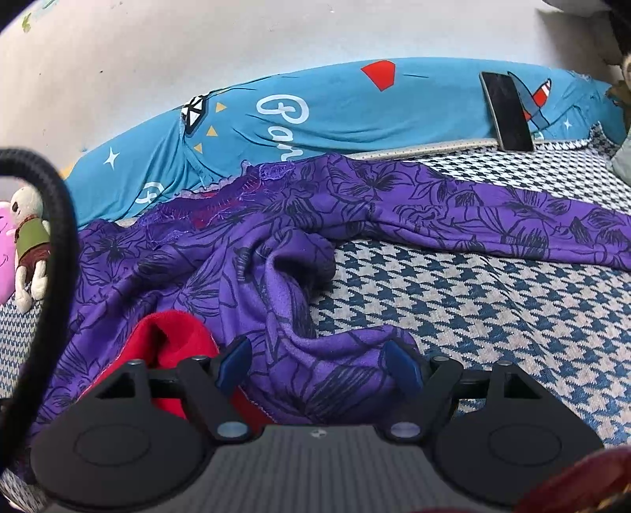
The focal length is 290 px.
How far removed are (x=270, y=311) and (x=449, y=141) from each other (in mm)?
429

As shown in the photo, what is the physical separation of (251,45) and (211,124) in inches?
7.58

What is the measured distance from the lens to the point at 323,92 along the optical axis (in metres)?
0.418

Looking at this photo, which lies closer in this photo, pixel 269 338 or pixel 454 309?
pixel 269 338

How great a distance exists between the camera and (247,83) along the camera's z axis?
0.429m

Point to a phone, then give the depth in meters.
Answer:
[507, 113], 0.385 meters

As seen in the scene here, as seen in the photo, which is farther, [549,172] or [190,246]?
[549,172]

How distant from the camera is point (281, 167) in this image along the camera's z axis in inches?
16.32

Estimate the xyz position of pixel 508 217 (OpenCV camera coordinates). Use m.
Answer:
(0.191, -0.057, 0.248)

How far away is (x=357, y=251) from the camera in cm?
28.4

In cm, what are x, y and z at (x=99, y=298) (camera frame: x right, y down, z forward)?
(-20.8, 2.3, 22.3)

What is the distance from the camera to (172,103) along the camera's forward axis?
1.604ft

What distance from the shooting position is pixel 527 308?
18.9cm

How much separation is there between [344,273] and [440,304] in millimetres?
91

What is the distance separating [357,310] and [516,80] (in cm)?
55.4

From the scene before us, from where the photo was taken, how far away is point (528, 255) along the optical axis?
0.723 ft

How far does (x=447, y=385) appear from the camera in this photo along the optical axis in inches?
2.95

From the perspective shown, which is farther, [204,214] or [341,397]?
[204,214]
